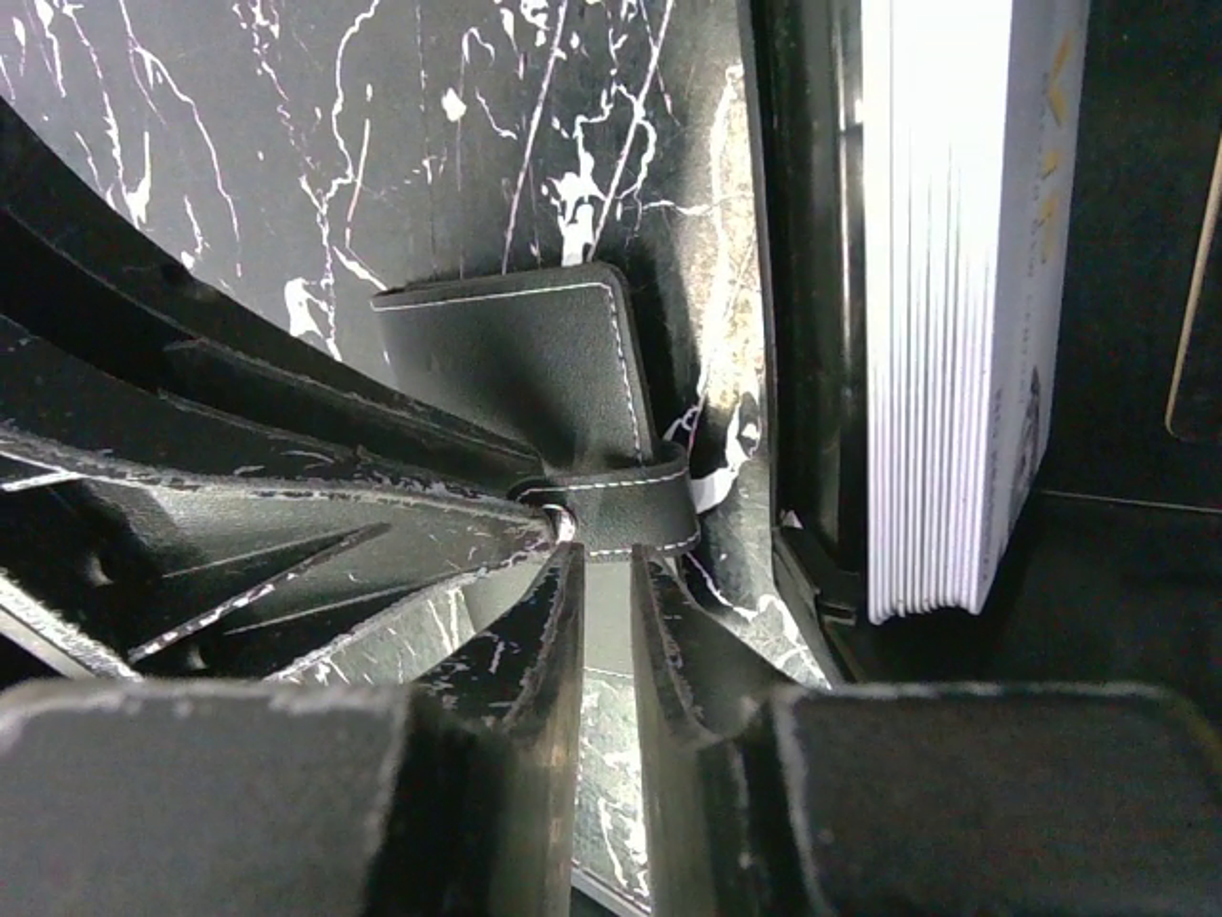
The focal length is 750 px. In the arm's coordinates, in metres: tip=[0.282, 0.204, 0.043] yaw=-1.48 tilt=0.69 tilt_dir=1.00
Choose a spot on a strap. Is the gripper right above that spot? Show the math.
Strap: at (640, 507)
Where the gripper would land: (644, 533)
Offset right in the picture ≈ -0.002 m
Offset up in the picture ≈ 0.005 m
Picture right, in the arm's axes = (cos(yaw), sin(yaw)) = (cos(-1.48), sin(-1.48)) = (0.091, -0.996)
Picture up, in the arm's axes = (-sin(yaw), cos(yaw)) = (0.996, 0.091)
Move = offset right × picture right + offset up × picture up = -0.002 × (0.091, -0.996) + 0.005 × (0.996, 0.091) = (0.005, 0.002) m
New position = tip + move = (0.282, 0.204) + (0.005, 0.002) = (0.287, 0.206) m
Distance to move = √(0.005² + 0.002²) = 0.005 m
Lined up (within 0.02 m)? 0.005 < 0.02, so yes
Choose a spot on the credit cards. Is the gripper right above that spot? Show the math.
Credit cards: at (955, 306)
Where the gripper would land: (644, 533)
Offset right in the picture ≈ 0.058 m
Offset up in the picture ≈ 0.065 m
Picture right, in the arm's axes = (cos(yaw), sin(yaw)) = (cos(-1.48), sin(-1.48)) = (0.091, -0.996)
Picture up, in the arm's axes = (-sin(yaw), cos(yaw)) = (0.996, 0.091)
Move = offset right × picture right + offset up × picture up = 0.058 × (0.091, -0.996) + 0.065 × (0.996, 0.091) = (0.070, -0.052) m
New position = tip + move = (0.282, 0.204) + (0.070, -0.052) = (0.352, 0.152) m
Distance to move = √(0.070² + (-0.052)²) = 0.087 m
Lined up (within 0.02 m)? 0.087 ≥ 0.02, so no
